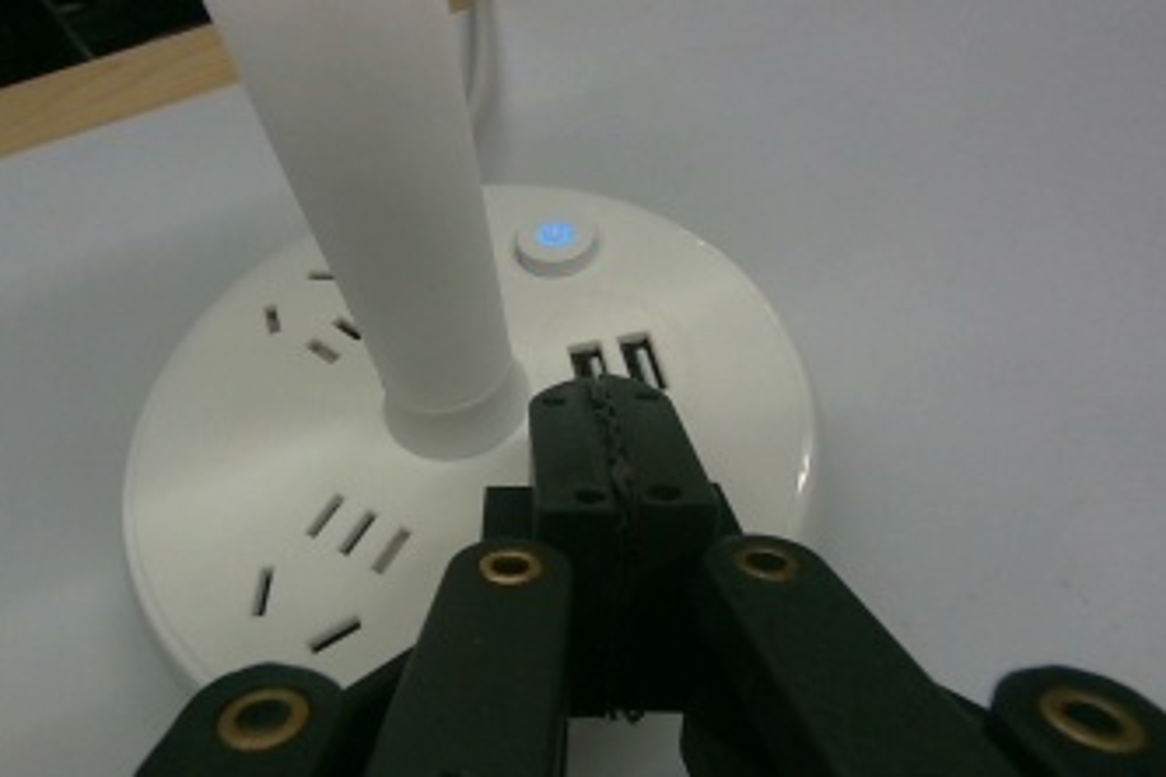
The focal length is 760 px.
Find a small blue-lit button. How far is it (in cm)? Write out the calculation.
Location: (561, 236)
Endpoints: (516, 245), (597, 245)
Span in pixels = 597 − 516 = 81 px
True span ≈ 1.5 cm
Distance from the camera = focal length × true span / span in pixels = 760 × 1.5 / 81 = 14.1 cm
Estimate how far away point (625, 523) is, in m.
0.08
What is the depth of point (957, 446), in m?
0.14
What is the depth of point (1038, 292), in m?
0.16
